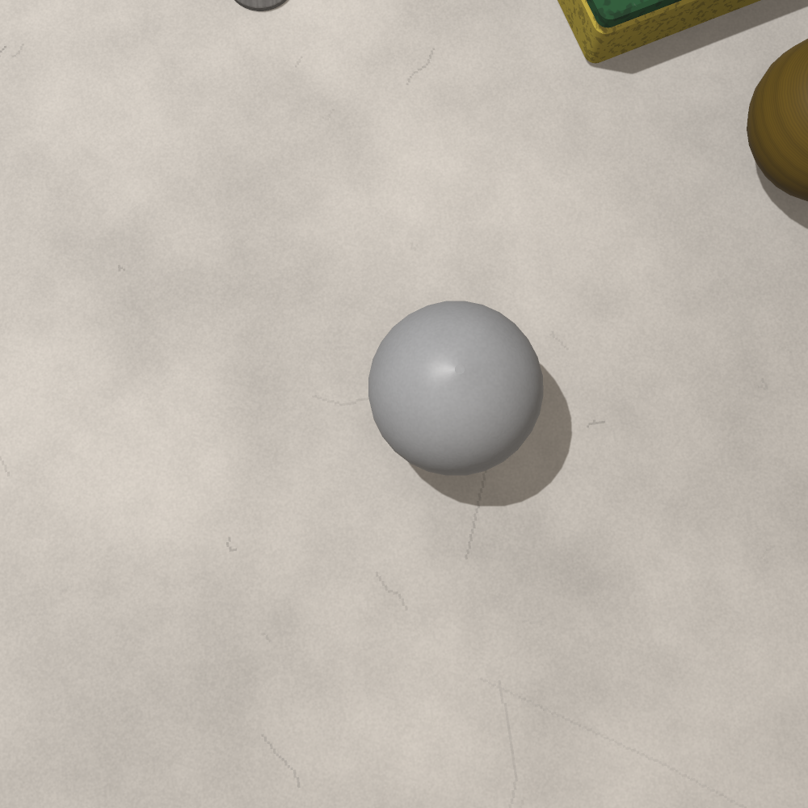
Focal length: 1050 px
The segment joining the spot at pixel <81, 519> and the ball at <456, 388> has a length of 108 millimetres.
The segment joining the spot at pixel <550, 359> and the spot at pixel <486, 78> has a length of 83 millimetres.
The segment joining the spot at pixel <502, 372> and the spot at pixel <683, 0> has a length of 120 millimetres.
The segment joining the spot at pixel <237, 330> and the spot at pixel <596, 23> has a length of 126 millimetres.
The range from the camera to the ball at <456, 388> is 236 millimetres.
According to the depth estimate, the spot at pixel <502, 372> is 239 millimetres from the camera.
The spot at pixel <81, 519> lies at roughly 273 millimetres from the camera.
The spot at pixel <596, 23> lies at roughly 279 millimetres from the camera.
